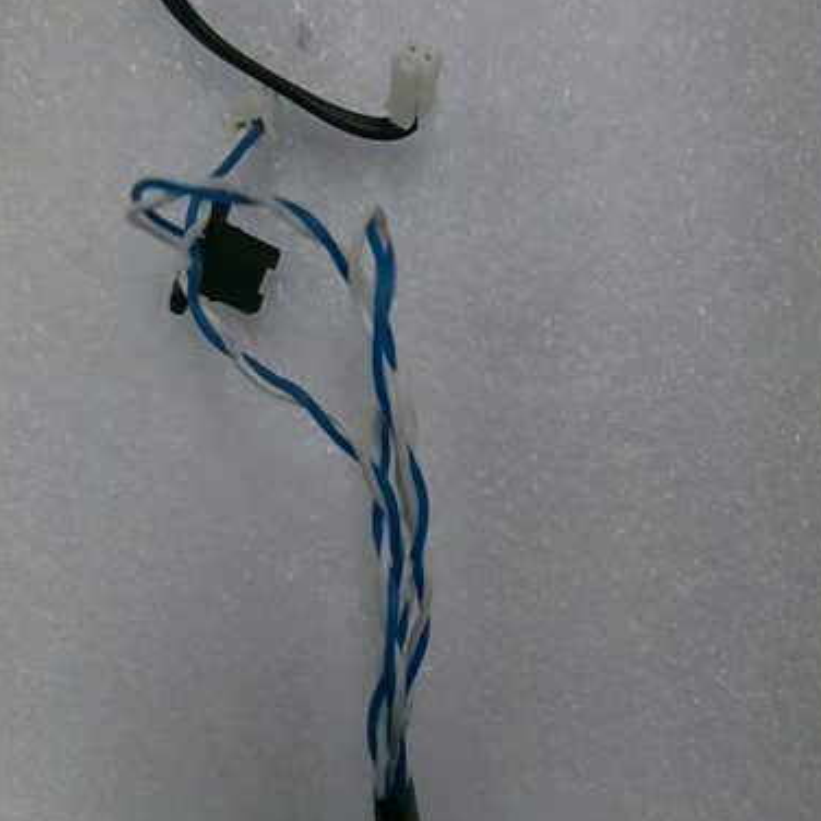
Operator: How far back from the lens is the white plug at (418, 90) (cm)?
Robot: 10.7 cm
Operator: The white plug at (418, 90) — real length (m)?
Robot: 0.010 m
